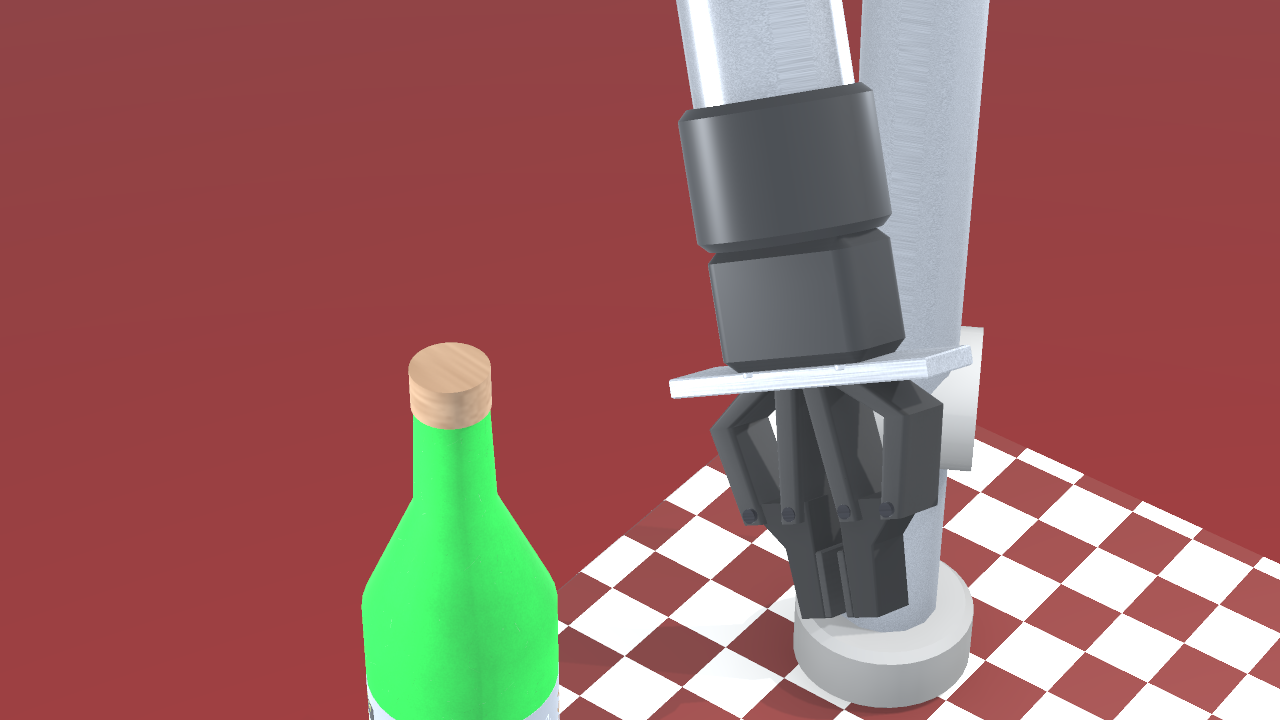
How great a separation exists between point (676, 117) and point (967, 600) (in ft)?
6.276

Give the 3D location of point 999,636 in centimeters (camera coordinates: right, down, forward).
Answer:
(17.0, 13.1, 143.7)

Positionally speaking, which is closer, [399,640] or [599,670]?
[399,640]

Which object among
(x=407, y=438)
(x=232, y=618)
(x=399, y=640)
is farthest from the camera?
(x=407, y=438)

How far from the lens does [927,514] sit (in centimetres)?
135.1

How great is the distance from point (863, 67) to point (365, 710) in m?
1.479

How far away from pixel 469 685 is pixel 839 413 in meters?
0.308

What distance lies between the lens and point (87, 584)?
8.811ft

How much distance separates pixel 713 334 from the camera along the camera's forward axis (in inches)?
117.17

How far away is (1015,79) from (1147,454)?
2.124ft

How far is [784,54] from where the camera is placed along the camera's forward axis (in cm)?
87.5

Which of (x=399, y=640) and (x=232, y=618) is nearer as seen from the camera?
(x=399, y=640)

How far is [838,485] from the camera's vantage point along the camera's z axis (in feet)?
2.934

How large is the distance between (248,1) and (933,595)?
7.264 feet

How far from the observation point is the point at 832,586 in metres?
0.909

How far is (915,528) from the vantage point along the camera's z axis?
1352mm

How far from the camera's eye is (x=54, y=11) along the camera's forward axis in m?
3.446

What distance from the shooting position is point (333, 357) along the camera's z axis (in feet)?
9.660

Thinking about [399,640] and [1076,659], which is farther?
[1076,659]

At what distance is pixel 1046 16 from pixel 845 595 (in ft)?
8.580

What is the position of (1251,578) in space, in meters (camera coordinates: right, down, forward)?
(0.296, 0.106, 1.470)

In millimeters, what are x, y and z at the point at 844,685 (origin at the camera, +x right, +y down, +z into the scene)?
(94, 149, 1391)

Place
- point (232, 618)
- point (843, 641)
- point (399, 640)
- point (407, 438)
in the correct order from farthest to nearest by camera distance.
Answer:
point (407, 438)
point (232, 618)
point (843, 641)
point (399, 640)
